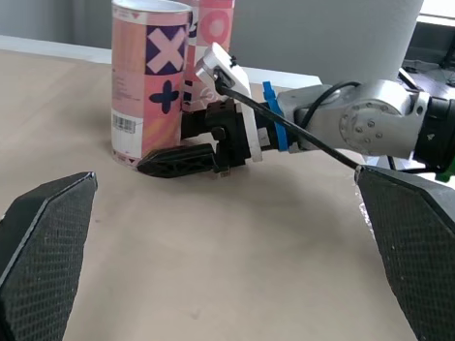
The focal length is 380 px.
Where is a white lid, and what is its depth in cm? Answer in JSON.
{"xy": [144, 4], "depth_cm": 33.8}
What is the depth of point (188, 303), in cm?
23.8
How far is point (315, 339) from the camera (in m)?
0.22
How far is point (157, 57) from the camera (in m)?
0.33
